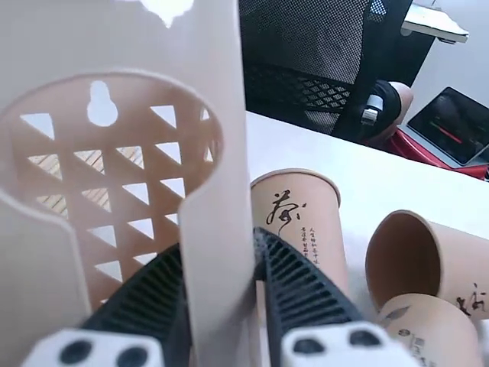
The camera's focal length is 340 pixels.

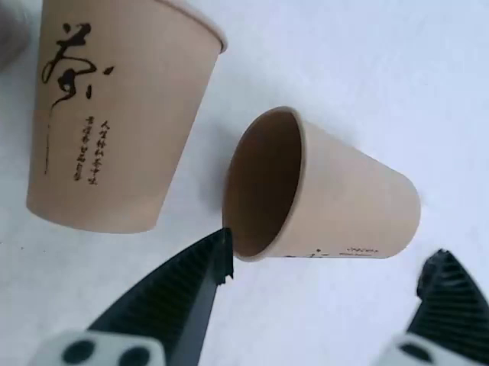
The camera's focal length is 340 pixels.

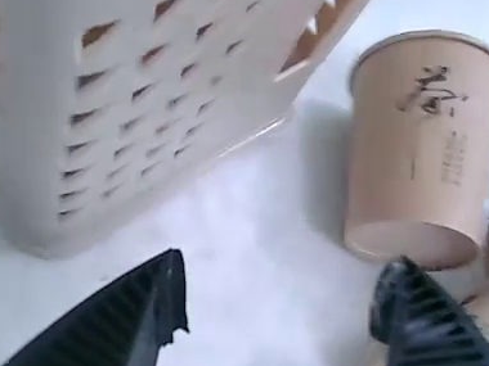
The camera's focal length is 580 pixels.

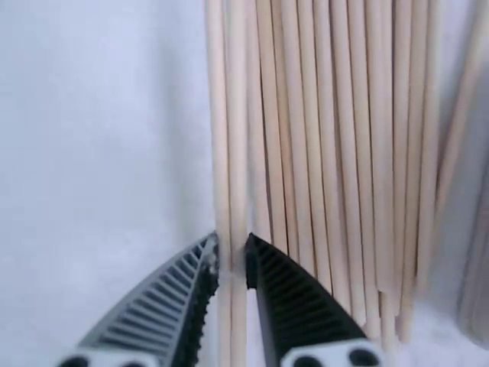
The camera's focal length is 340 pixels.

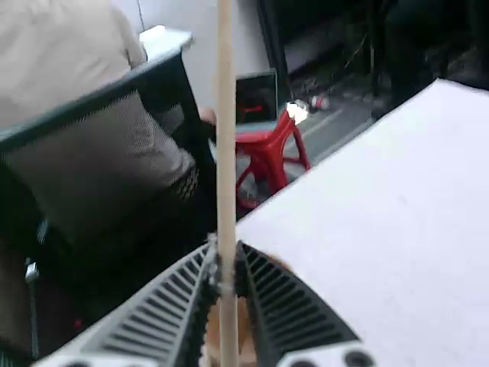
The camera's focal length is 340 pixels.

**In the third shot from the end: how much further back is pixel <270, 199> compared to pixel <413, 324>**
17.0cm

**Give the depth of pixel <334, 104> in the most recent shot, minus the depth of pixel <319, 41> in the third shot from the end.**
213.3cm

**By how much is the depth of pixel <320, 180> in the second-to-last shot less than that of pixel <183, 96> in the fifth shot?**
57.5cm

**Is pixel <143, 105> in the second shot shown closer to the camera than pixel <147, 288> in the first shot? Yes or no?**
no

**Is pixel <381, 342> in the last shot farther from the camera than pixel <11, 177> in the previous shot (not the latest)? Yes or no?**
yes

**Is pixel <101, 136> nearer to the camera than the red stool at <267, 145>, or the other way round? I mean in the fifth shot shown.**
pixel <101, 136>

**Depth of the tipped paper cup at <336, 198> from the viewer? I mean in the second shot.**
14.2cm

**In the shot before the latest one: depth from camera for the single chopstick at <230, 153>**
12.4cm

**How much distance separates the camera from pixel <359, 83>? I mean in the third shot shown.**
26.0cm

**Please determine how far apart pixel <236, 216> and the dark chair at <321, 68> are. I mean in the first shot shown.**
60.6cm

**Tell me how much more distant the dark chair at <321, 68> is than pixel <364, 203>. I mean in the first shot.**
30.6cm

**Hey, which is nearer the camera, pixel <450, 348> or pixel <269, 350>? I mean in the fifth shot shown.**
pixel <269, 350>

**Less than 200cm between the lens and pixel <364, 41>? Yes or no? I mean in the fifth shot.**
no

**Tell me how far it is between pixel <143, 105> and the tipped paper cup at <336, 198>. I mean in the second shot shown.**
8.3cm

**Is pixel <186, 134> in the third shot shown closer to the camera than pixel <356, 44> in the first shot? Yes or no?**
yes

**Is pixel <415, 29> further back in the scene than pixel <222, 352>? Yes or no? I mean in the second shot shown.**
yes

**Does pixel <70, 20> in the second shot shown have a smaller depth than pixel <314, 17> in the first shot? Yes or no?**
yes

